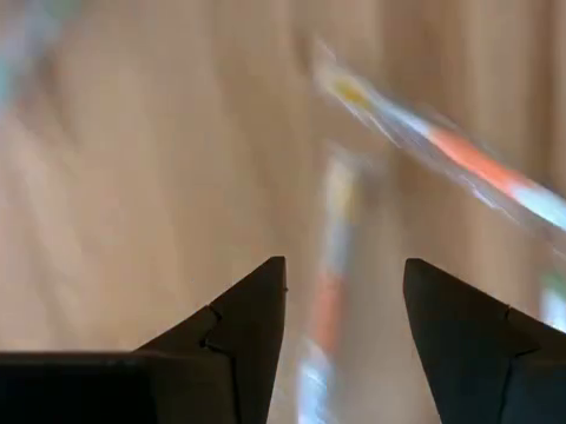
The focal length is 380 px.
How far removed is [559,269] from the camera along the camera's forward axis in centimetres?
20.4

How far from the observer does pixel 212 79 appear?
0.208 metres

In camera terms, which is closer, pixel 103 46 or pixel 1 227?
pixel 103 46

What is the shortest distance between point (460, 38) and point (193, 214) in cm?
17.2

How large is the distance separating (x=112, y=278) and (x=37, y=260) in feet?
0.164

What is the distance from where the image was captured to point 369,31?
0.190m

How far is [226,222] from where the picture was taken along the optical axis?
0.226 m

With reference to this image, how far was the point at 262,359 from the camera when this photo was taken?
78 mm

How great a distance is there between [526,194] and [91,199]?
0.248 m

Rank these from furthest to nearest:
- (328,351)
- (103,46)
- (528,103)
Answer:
1. (328,351)
2. (103,46)
3. (528,103)

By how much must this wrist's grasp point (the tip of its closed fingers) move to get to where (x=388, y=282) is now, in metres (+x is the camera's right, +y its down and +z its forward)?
(0.044, 0.021, 0.113)

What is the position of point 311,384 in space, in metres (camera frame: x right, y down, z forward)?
(0.019, 0.112, 0.244)

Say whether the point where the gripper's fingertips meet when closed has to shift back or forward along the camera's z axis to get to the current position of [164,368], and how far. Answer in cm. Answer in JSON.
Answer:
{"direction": "back", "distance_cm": 7.0}

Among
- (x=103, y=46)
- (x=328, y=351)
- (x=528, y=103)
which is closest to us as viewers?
(x=528, y=103)

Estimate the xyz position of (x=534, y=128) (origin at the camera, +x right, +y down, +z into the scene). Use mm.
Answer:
(131, -43, 190)

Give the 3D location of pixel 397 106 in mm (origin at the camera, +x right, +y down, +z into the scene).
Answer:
(60, -55, 196)

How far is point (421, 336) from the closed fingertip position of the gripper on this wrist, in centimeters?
2.6

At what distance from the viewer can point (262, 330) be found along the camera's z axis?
7.6cm

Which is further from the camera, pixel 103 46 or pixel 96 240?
pixel 96 240

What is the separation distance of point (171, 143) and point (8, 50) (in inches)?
3.94

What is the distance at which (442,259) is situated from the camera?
8.39 inches

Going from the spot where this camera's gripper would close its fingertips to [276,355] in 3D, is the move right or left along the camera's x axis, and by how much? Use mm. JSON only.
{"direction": "left", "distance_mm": 20}

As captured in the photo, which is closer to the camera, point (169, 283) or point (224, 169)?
point (224, 169)

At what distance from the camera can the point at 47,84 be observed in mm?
221

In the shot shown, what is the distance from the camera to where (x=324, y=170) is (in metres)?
0.211

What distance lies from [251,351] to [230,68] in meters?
0.171

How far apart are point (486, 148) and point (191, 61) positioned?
163 millimetres
